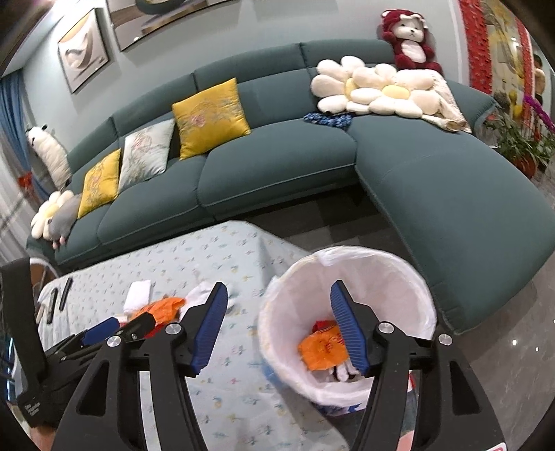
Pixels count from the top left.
Straight-line distance, the bin @ <393, 289> to pixel <257, 266>? I need it in millimetres.
257 mm

what is distance of the bin @ <393, 289> to the camera
I need it in millimetres.
329 mm

Does pixel <354, 146> fall at a range of less than 1000 mm from the camera? True or false?
true

What is the direct line distance between pixel <341, 261> and pixel <393, 213>? I need it in millimetres.
339 mm

